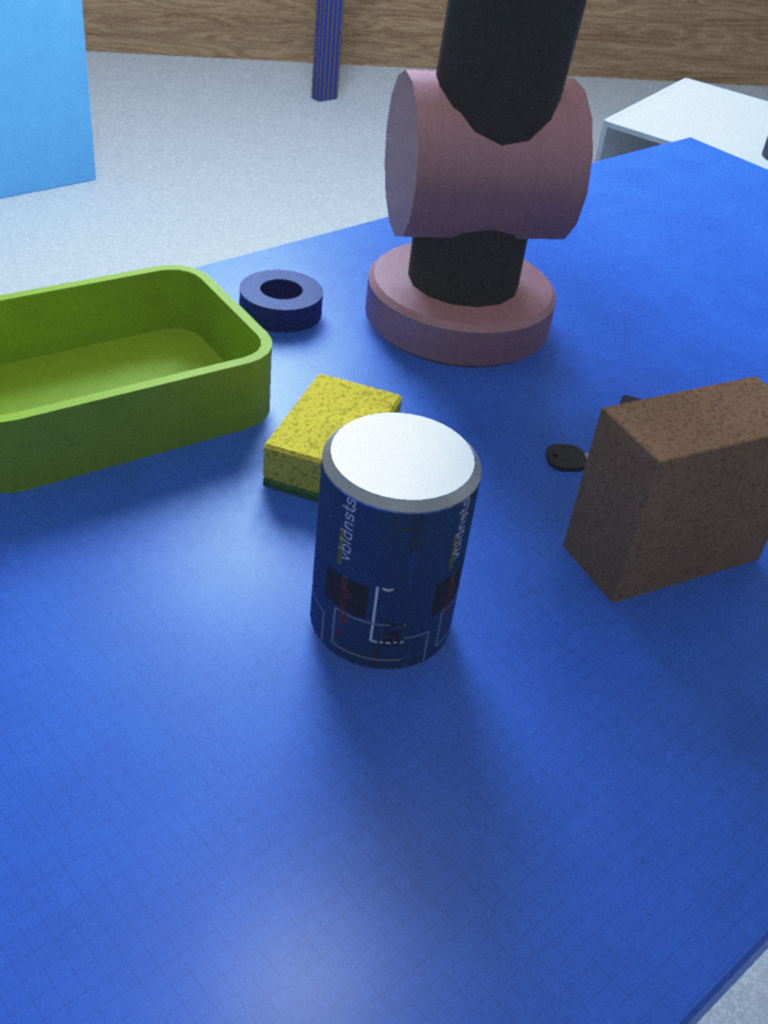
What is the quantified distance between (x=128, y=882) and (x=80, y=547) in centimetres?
20.6

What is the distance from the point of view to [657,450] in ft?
1.691

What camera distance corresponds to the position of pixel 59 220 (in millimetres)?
2621

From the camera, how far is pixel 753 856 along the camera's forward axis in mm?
455

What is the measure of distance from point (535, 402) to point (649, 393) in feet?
0.295

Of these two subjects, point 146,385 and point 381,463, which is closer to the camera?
point 381,463

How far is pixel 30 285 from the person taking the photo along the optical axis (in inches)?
92.71

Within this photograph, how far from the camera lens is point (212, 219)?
2714 millimetres

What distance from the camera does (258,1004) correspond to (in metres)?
0.385

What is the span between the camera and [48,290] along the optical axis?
0.676 meters

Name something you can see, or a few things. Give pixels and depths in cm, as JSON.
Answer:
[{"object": "key", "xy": [566, 457], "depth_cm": 66.8}, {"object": "can", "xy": [391, 538], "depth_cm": 45.7}]

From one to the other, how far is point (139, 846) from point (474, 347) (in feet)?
1.414

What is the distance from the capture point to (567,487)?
0.649 meters

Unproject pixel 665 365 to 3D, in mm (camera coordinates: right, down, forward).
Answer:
(213, -111, 779)

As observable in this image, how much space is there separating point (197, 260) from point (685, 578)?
214.2cm

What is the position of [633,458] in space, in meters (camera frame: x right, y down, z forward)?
(0.127, -0.027, 0.526)

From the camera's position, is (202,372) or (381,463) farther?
(202,372)

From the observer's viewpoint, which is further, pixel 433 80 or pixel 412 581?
pixel 433 80
